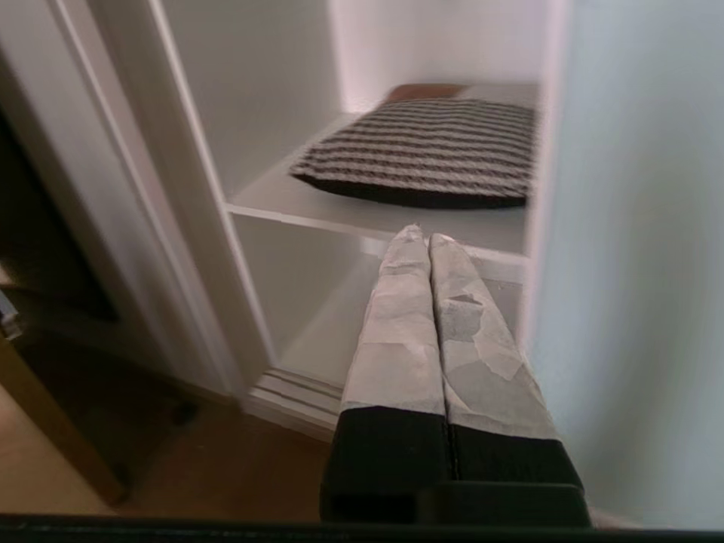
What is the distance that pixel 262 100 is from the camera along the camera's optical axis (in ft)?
3.13

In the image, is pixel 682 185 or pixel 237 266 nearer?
pixel 682 185

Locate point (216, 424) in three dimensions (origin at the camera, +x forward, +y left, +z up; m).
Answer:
(1.178, 0.349, -0.369)

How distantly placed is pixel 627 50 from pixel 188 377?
1126 mm

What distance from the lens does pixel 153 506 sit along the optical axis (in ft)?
3.44

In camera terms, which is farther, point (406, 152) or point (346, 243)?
point (346, 243)

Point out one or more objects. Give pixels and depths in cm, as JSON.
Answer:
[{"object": "cushion", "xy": [423, 151], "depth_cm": 74.7}]

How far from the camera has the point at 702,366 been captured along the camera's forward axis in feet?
1.84

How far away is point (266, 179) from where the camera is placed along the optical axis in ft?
3.19

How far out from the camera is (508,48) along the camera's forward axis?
3.119ft

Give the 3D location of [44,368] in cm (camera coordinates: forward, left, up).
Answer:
(141.4, 90.9, -27.9)

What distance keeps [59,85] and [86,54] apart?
97 mm

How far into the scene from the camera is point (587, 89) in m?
0.44

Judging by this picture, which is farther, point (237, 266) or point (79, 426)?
point (79, 426)

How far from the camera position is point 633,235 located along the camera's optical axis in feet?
1.66

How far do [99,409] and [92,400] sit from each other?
0.05 m

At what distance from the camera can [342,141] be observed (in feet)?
2.70

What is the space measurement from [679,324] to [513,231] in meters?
0.27
